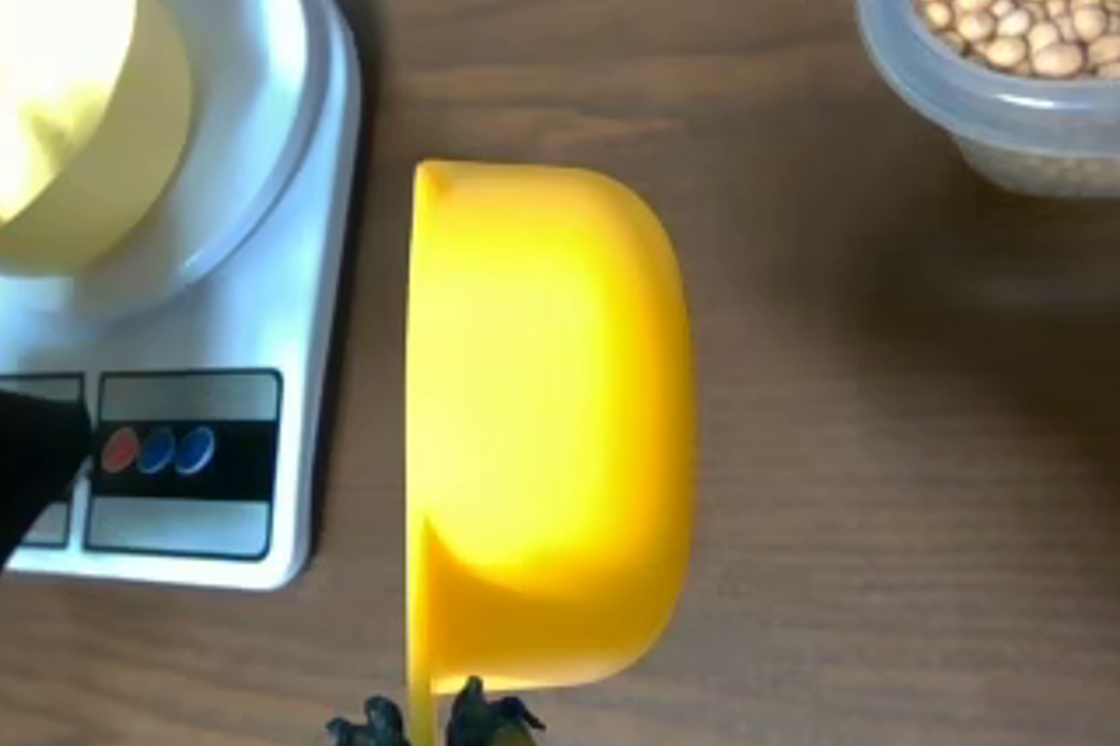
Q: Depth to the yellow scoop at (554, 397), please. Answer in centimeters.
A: 9.8
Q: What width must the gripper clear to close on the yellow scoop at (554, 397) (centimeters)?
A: 2.6
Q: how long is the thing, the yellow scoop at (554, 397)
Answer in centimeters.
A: 4.8
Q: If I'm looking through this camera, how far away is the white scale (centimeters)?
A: 34.7
